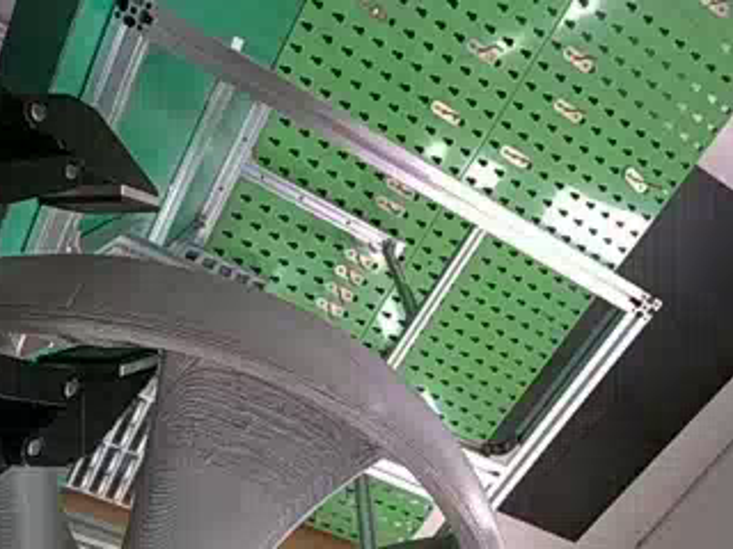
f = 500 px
Compute the depth of point (679,131) in camera coordinates. (in centimeters) No need to be exact. -> Roughly 120 centimetres from the viewpoint.
What's the depth of point (415,456) in this frame, in centimeters? No need to be exact. -> Roughly 15 centimetres.
Between point (594,277) and point (603,90), which is further from where the shot was taken? -> That's point (603,90).
Could you estimate how far point (502,30) is from the camera, in centimeters? No need to be exact. -> That's 109 centimetres.
How far is point (635,181) from me, looking through this camera, in centimeters? No need to be exact. -> 123 centimetres, roughly.
From this vantage point, how far off is point (527,156), in centimeters? No need to be exact. -> I'd estimate 119 centimetres.
How far is point (527,156) located from point (603,90), in centimeters? No need to be exact. -> roughly 22 centimetres
